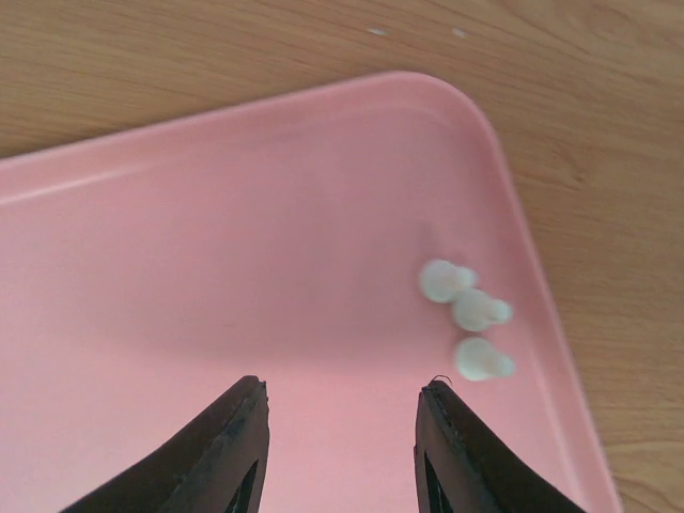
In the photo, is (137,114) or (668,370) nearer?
(137,114)

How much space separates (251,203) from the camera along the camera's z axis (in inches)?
5.84

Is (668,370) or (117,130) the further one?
(668,370)

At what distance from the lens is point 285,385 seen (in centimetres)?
14.4

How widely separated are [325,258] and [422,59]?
9.2 cm

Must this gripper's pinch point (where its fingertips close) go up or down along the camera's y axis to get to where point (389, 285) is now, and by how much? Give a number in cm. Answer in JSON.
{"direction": "up", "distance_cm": 2.3}

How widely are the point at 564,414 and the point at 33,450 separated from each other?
0.183 meters

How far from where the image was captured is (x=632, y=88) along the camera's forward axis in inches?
7.45

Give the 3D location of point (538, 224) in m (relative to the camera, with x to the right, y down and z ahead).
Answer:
(0.081, -0.013, 0.173)

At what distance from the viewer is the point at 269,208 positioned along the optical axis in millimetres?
149

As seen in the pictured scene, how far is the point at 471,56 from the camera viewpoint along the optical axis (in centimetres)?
17.5

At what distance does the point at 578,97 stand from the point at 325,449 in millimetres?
180

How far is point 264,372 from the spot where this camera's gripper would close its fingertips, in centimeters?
5.5

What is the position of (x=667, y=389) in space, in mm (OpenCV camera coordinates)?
(139, 57, 177)

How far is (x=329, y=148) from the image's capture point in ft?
0.512

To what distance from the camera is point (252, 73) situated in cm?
15.6

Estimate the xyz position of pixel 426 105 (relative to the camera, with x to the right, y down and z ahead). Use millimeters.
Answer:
(33, -58, 161)

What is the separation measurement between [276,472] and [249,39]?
0.156m

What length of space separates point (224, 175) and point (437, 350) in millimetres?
100

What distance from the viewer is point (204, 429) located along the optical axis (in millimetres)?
64

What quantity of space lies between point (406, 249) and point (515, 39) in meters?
0.107

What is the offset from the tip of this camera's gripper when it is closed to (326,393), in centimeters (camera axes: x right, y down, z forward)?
(-0.7, 1.4, 5.1)

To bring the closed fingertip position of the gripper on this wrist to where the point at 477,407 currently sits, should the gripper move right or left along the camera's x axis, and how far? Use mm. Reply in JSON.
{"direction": "right", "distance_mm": 49}

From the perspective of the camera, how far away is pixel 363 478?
0.477 feet

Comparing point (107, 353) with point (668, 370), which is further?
point (668, 370)
